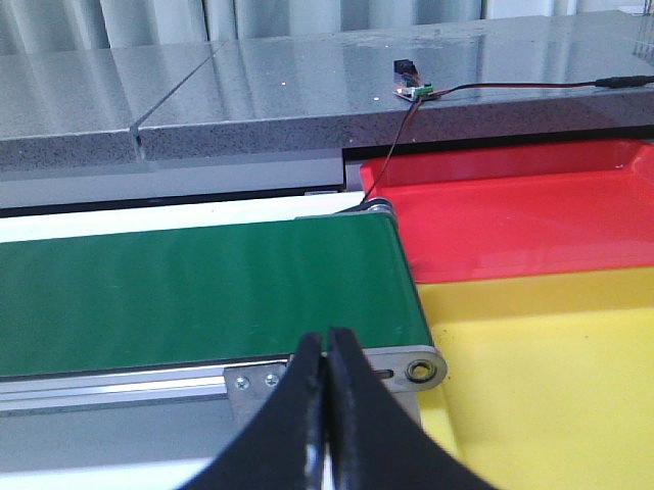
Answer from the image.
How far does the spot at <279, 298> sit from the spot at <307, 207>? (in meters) 0.272
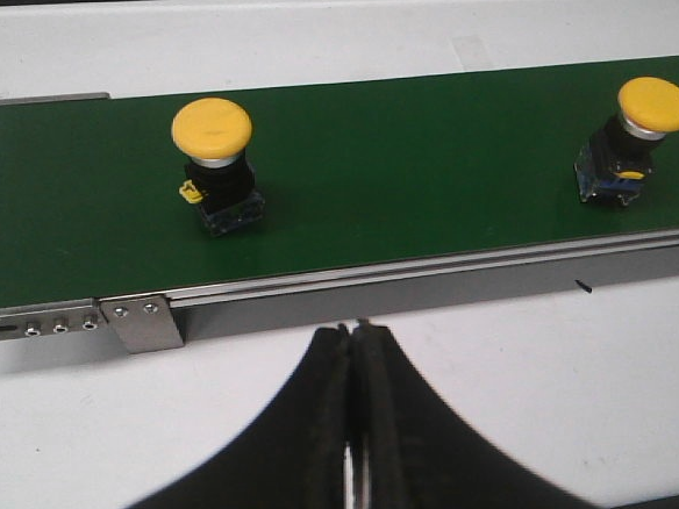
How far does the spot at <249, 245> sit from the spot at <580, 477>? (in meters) 0.237
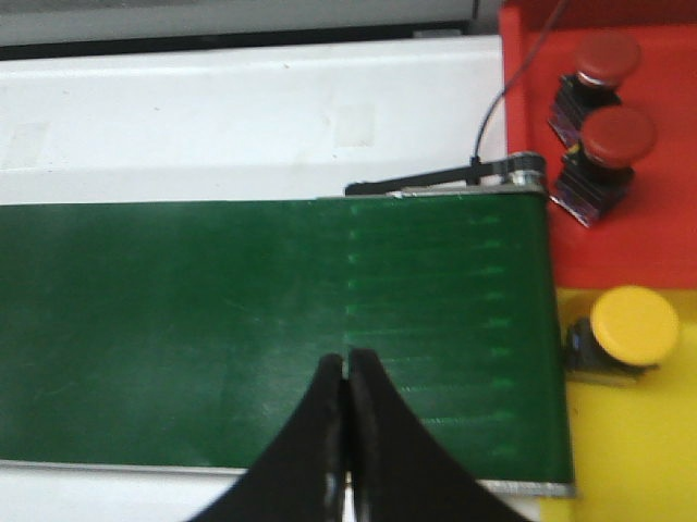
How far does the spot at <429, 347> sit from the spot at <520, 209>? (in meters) 0.090
